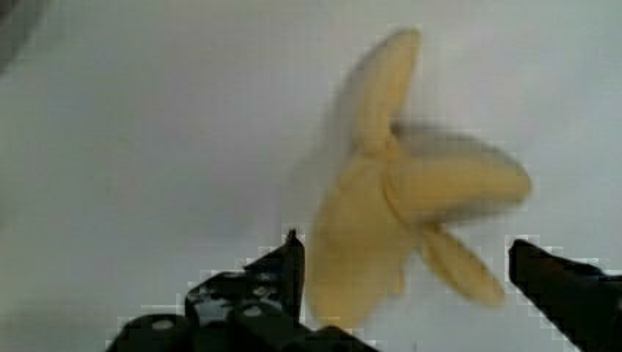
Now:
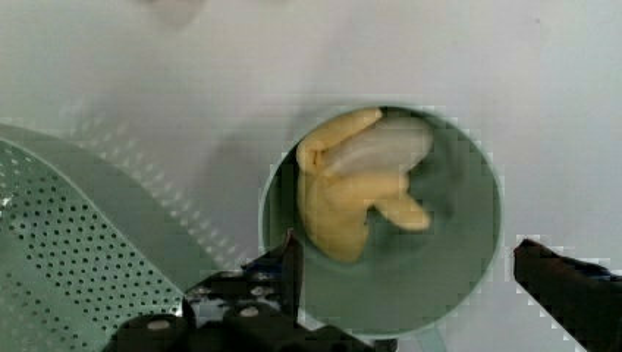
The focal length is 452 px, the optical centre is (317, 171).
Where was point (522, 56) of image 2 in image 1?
out of view
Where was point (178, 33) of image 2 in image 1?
out of view
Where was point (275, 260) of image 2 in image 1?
on the gripper
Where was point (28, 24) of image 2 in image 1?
out of view
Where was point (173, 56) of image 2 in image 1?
out of view
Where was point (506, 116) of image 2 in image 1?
out of view
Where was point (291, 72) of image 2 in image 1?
out of view
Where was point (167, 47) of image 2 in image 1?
out of view
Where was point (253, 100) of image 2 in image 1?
out of view
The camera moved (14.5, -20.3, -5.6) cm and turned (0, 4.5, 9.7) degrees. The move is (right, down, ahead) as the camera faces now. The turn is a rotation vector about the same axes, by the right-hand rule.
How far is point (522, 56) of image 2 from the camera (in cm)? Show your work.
Same point in image 1: out of view, so can't triangulate
Estimated depth ~ 28.8 cm
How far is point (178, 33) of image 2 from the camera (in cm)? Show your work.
Same point in image 1: out of view, so can't triangulate
Estimated depth ~ 29.7 cm
